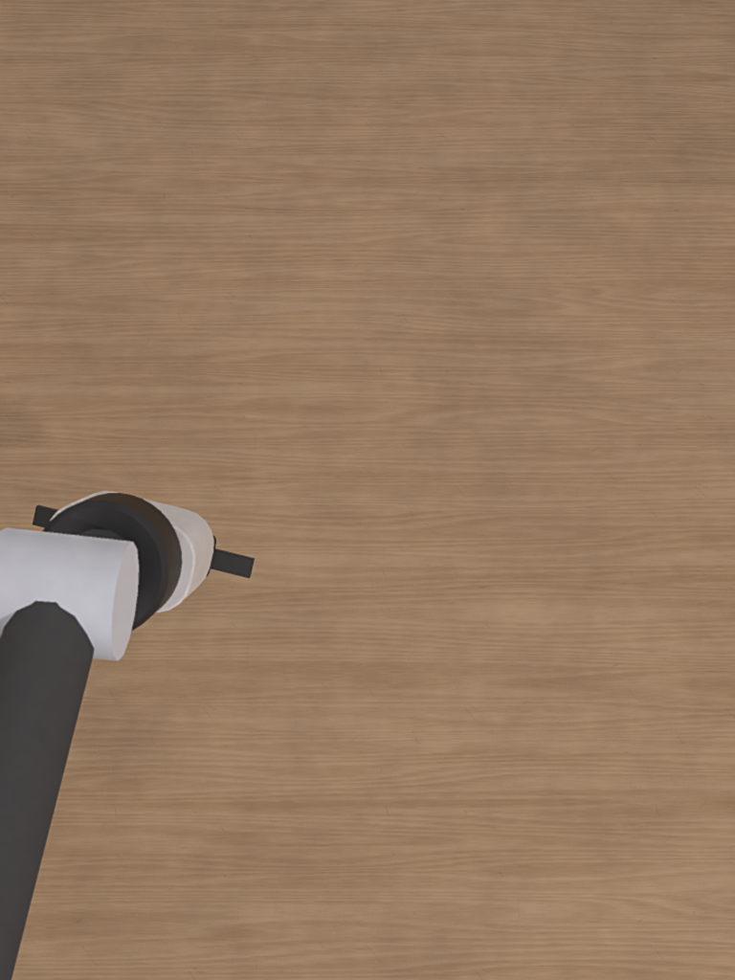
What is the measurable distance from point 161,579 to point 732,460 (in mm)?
526

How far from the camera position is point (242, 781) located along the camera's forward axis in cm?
101.8

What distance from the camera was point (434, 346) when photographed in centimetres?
120.2

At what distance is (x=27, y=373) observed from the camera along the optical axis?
1.18m

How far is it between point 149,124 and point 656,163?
1.369 feet

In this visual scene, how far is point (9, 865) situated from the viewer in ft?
2.02

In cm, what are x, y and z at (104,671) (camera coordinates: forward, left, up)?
(105.7, 17.4, -12.0)

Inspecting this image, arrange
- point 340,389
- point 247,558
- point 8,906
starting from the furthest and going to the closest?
1. point 340,389
2. point 247,558
3. point 8,906

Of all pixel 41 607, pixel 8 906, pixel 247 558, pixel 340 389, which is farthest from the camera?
pixel 340 389

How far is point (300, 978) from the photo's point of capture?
0.95 m

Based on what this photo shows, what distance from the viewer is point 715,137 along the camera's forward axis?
1320mm

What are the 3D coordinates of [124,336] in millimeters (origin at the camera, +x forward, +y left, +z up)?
(1203, 183, 116)

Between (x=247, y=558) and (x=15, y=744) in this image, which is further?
(x=247, y=558)

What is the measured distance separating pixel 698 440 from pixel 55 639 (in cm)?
62.0

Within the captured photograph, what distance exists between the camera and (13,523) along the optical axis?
3.661ft

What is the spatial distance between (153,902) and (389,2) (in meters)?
0.81

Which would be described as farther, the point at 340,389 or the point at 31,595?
the point at 340,389

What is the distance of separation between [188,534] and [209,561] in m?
0.05

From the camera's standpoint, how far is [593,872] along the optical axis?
99.0 cm

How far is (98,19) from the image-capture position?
1.38 m

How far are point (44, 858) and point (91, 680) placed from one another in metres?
0.12

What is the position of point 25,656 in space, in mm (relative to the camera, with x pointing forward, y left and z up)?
(668, 143, -69)

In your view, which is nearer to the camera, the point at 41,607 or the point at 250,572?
the point at 41,607
